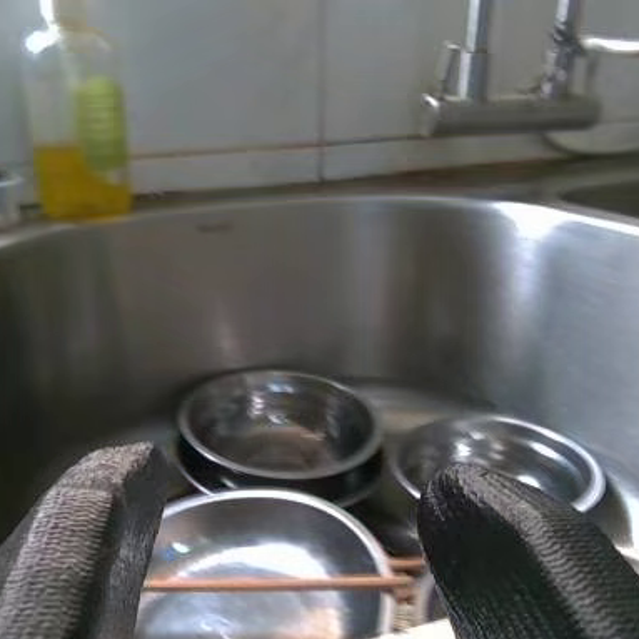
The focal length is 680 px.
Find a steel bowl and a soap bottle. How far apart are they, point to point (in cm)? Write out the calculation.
Steel bowl: pixel (544, 459), depth ≈ 50.4 cm
Soap bottle: pixel (74, 99), depth ≈ 47.4 cm
Difference in the image plane ≈ 42.8 cm
Depth difference = 50.4 − 47.4 = 3.0 cm
Distance = √(difference in the image plane² + depth difference²) = √(42.8² + 3.0²) = 42.9 cm
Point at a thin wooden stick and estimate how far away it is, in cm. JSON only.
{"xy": [341, 583], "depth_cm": 36.3}
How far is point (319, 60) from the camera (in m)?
0.590
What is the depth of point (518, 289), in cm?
53.6
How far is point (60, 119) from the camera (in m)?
0.479
